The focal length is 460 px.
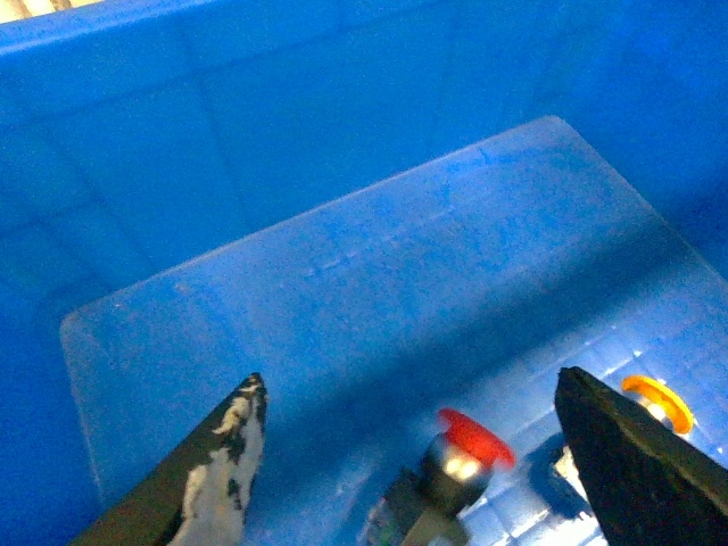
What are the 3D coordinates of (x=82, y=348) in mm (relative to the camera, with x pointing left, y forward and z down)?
(167, 261, 34)

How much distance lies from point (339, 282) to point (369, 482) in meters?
0.118

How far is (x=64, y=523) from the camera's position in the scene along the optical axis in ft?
0.668

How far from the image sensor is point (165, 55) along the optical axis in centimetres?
17.3

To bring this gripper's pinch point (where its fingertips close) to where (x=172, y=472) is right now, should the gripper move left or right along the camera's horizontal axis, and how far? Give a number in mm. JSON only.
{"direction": "left", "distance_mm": 40}

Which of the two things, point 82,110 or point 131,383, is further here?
point 131,383

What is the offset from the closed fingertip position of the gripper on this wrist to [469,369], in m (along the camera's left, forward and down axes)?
(-0.045, 0.175, 0.025)

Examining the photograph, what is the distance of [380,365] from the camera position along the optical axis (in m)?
0.273

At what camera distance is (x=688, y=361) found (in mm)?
284

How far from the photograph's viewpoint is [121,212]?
22.6cm

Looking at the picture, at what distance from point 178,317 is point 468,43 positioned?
227mm

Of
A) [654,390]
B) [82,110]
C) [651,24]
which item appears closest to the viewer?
[82,110]

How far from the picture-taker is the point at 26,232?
0.681 ft

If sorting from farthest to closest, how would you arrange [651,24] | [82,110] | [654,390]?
[651,24], [654,390], [82,110]

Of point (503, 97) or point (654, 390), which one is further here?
point (503, 97)

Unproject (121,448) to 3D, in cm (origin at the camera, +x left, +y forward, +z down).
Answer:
(13.4, 24.2, 8.4)

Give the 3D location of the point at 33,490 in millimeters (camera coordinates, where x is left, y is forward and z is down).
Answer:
(144, 194, 84)

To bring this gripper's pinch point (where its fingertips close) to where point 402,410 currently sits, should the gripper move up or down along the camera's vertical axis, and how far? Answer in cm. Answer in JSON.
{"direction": "down", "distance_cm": 4.6}

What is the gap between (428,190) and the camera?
32.7 cm

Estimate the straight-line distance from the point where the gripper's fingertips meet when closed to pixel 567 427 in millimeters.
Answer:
34

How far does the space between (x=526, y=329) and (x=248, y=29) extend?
220mm

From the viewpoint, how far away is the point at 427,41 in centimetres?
23.6

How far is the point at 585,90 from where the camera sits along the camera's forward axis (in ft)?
1.100

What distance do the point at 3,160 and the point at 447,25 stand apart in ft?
0.673

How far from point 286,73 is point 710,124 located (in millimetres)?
248

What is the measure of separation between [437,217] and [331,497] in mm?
187
